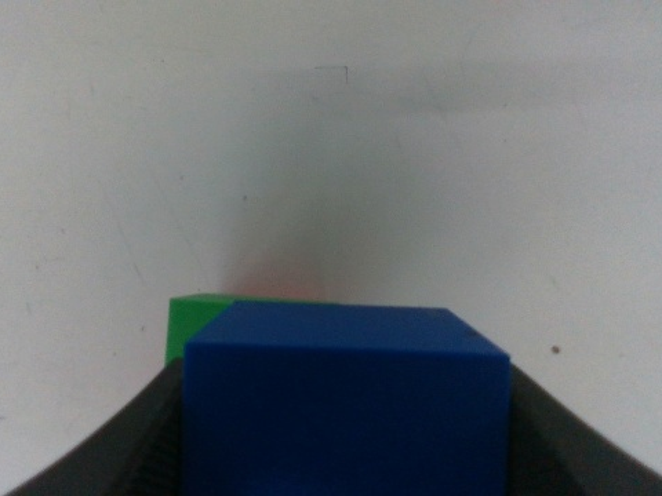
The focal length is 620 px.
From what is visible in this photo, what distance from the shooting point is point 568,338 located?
278mm

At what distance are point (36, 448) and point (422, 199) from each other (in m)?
0.20

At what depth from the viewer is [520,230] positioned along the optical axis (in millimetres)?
281

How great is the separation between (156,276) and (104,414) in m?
0.06

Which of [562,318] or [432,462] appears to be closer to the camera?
[432,462]

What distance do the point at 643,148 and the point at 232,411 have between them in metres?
0.26

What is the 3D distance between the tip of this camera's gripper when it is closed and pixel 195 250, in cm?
16.5

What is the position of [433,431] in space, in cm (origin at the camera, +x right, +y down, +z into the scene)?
(1.5, 2.8, 9.5)

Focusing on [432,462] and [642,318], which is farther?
[642,318]

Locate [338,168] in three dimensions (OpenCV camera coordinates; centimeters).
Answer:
(0.3, -3.5, 27.8)

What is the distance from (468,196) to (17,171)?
19.9cm

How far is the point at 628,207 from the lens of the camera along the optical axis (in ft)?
0.94

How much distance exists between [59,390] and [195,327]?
0.13 meters

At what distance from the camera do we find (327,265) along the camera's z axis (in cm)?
27.3

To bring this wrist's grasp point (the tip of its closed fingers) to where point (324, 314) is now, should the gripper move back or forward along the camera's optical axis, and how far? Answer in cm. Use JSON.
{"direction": "forward", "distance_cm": 2.3}

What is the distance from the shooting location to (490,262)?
0.915 ft

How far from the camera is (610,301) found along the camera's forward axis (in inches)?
11.07

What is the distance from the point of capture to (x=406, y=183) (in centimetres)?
27.9

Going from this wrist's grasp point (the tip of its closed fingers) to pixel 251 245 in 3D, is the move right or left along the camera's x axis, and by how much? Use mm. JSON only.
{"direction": "left", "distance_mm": 35}

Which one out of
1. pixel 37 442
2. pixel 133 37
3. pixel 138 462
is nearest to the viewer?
pixel 138 462

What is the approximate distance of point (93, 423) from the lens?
26.0cm

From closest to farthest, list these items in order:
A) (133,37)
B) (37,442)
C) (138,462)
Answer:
(138,462) < (37,442) < (133,37)

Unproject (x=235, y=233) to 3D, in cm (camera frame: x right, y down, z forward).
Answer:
(-4.2, -0.6, 27.2)

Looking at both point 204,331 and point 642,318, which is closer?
point 204,331

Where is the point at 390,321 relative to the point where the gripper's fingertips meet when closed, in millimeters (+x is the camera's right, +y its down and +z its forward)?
(13, -17, 13)

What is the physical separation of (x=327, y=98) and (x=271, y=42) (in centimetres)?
3.7

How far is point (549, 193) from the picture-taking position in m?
0.28
